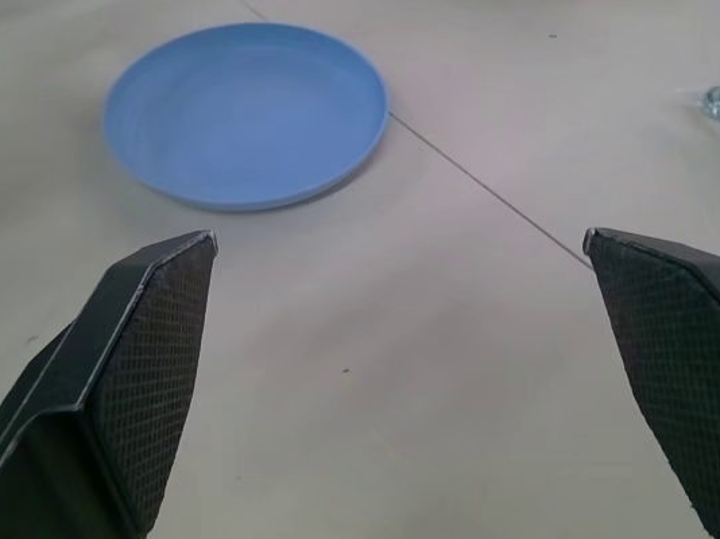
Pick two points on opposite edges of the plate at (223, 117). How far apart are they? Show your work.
True size ≈ 19.4 cm
Opposite edges: (103, 117), (387, 117)
Size in the image = 387 - 103 = 284 px
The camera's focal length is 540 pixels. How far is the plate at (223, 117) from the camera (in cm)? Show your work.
Depth = focal length · true size / size in the image = 540 · 19.4 / 284 = 36.9 cm
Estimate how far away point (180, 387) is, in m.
0.08
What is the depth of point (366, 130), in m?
0.37
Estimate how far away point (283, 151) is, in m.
0.37
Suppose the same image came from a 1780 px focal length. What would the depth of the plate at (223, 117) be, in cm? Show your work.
Depth = focal length · true size / size in the image = 1780 · 19.4 / 284 = 121.6 cm
